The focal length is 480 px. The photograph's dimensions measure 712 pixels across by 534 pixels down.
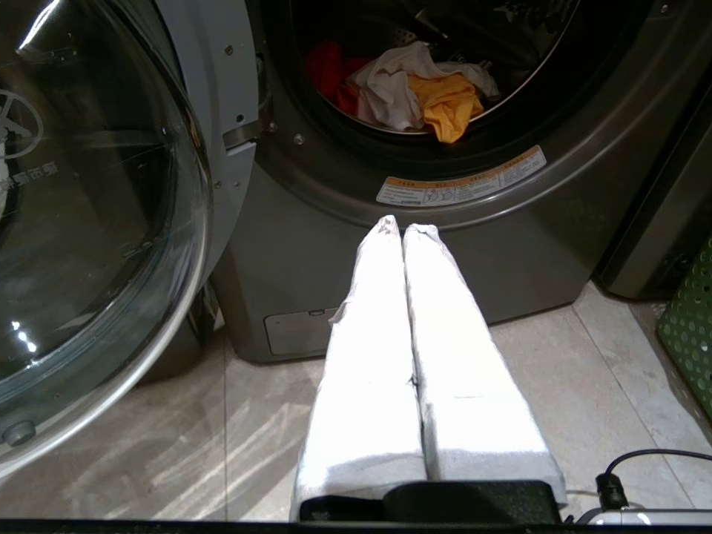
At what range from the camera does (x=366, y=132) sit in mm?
652

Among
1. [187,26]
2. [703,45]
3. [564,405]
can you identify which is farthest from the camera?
[564,405]

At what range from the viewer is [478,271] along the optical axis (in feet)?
2.470

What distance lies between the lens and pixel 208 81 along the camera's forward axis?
39.0 centimetres

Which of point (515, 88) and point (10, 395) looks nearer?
point (10, 395)

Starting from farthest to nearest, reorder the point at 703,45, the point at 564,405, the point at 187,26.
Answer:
the point at 564,405, the point at 703,45, the point at 187,26

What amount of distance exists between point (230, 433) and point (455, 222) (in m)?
0.472

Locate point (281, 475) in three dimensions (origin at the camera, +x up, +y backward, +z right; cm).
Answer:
(-30.9, -71.1, -11.0)

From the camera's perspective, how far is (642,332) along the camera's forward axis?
88.5 cm

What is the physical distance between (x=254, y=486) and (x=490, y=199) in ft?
1.750

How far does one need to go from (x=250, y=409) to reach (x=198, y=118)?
521 millimetres

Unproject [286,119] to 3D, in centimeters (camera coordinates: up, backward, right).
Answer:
(16.4, -53.8, -7.7)

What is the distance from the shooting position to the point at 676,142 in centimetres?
70.3

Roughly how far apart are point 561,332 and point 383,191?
1.577 feet

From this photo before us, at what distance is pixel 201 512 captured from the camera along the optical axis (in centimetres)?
67.6

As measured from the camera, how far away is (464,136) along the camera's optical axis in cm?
68.4

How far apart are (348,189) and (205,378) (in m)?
0.426

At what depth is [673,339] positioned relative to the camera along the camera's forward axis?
0.817 m

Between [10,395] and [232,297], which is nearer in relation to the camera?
[10,395]

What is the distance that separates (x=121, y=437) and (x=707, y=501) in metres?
0.879

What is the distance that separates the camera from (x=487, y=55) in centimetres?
84.9

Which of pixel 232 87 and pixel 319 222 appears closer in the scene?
pixel 232 87

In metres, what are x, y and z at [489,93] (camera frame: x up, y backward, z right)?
(0.271, -0.755, 0.209)
